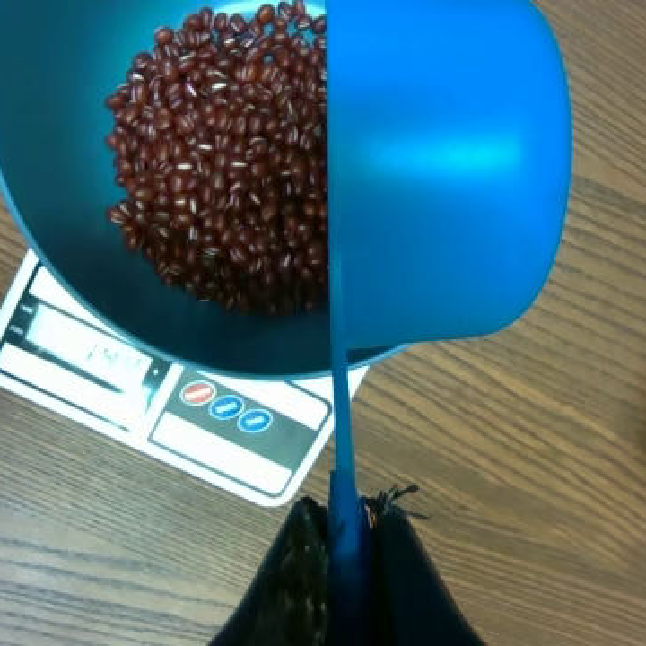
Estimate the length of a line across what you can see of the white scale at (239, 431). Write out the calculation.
Physical size ≈ 15.3 cm
Edges: (1, 311), (319, 452)
Apparent size = √((319 − 1)² + (452 − 311)²) = 348 px
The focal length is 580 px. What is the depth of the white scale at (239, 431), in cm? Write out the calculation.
Distance from the camera = focal length × physical size ÷ apparent size = 580 × 15.3 ÷ 348 = 25.5 cm
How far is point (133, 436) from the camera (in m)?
0.265
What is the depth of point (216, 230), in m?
0.213
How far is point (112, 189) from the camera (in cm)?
21.9
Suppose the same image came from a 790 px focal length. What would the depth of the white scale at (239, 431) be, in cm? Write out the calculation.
Distance from the camera = focal length × physical size ÷ apparent size = 790 × 15.3 ÷ 348 = 34.7 cm
